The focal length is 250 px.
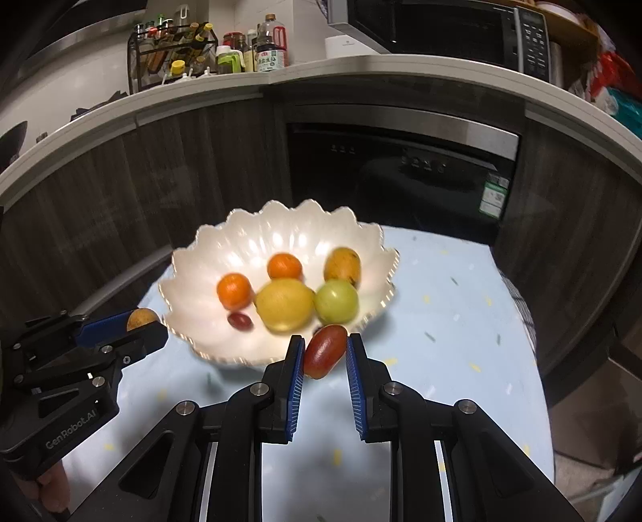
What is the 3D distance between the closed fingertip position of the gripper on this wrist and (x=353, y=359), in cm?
3.3

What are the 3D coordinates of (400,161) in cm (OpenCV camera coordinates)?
(16.2, -24.5, 46.9)

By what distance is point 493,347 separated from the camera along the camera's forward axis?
0.233 m

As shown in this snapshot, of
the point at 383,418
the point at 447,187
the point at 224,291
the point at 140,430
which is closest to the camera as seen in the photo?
the point at 383,418

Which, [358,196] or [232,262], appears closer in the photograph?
[232,262]

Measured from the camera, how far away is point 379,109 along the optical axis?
420 mm

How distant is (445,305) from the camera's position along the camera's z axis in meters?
0.294

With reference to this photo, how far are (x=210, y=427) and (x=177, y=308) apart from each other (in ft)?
0.727

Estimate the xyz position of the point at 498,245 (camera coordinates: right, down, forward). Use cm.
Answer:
(35.7, -6.3, 41.5)

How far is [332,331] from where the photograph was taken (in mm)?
119

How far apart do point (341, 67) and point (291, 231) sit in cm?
38.1

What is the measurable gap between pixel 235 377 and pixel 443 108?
1.752 feet

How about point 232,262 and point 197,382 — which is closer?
point 197,382

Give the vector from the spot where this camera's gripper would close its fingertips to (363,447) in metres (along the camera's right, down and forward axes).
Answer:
(0.033, 0.111, 0.045)

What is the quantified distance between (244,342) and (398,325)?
0.178 m

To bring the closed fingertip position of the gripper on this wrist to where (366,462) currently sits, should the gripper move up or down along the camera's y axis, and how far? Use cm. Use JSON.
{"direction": "down", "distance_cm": 12.0}

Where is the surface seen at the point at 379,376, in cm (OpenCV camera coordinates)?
(2.1, 3.8, 8.7)

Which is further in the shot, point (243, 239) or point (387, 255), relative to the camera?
point (243, 239)

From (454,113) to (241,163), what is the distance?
0.538 metres

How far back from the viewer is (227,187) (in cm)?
60.6

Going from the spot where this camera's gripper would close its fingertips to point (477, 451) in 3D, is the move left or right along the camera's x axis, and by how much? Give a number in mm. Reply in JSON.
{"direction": "right", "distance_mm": 41}

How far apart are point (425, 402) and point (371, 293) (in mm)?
206

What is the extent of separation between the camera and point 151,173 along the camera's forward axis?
42.0cm

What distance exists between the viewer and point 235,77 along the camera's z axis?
434 mm

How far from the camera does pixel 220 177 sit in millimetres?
576

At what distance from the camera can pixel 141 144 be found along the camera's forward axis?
0.366m

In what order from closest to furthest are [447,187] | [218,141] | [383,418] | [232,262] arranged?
[383,418] < [232,262] < [447,187] < [218,141]
